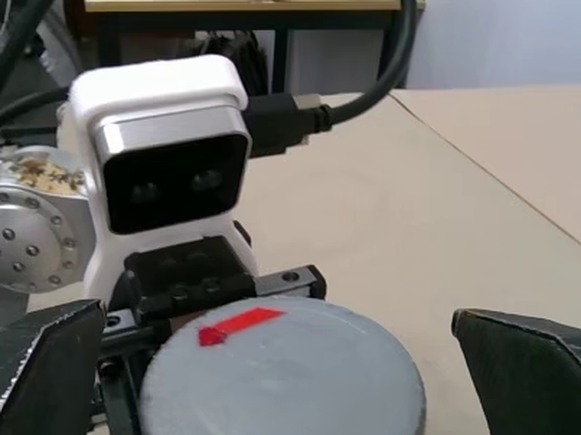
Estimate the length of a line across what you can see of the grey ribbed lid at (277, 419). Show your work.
Real size ~ 4.4 cm
Endpoints: (142, 419), (423, 419)
Apparent size = 423 - 142 = 281 px
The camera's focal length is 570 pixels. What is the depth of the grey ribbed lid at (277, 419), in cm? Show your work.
Depth = focal length * real size / apparent size = 570 * 4.4 / 281 = 8.9 cm
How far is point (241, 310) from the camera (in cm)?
10.9
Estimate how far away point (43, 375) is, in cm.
7.4
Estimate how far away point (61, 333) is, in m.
0.08
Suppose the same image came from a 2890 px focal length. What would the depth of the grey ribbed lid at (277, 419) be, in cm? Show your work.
Depth = focal length * real size / apparent size = 2890 * 4.4 / 281 = 45.3 cm
